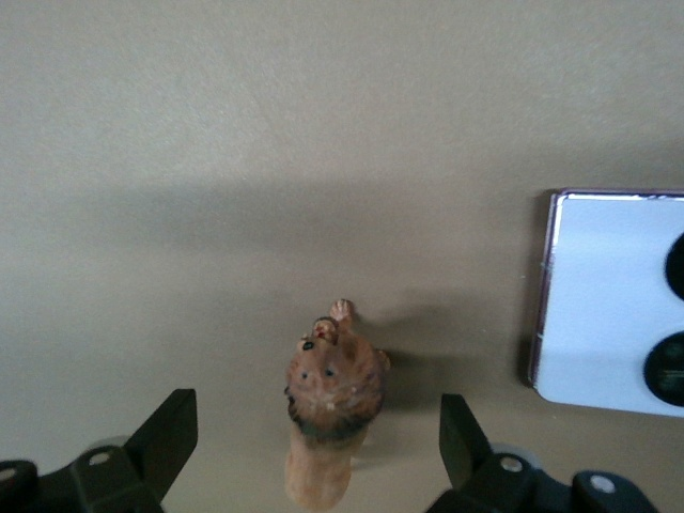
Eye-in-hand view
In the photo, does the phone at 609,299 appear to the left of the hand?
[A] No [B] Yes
A
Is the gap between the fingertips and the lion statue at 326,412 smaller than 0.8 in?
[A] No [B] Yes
A
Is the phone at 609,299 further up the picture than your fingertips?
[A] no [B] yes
B
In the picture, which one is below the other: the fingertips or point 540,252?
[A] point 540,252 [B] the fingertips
B
